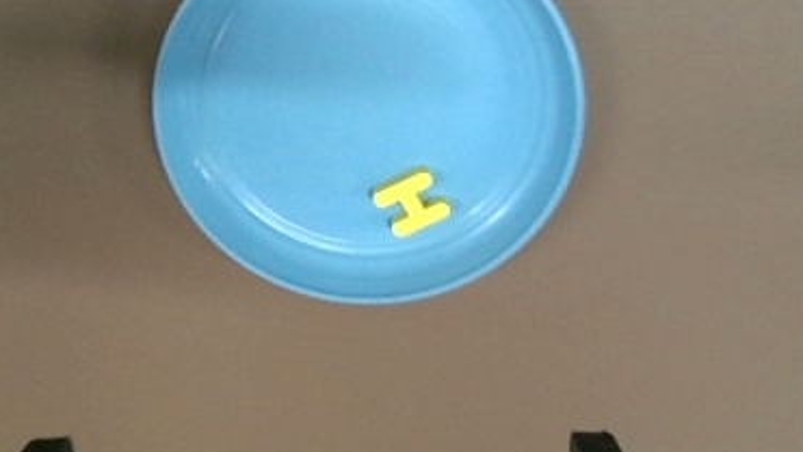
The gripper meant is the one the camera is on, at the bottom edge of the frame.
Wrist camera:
The blue plate at 369,78 — how much sideways and how much up or down to line up? Use a full sentence.

Getting the TCP in line with the blue plate at 369,78 takes 0.3 in to the right and 2.4 in up.

camera to the blue plate at 369,78 distance pls
Use a full sentence.

From the viewpoint of this photo, the blue plate at 369,78 is 15.6 in away.

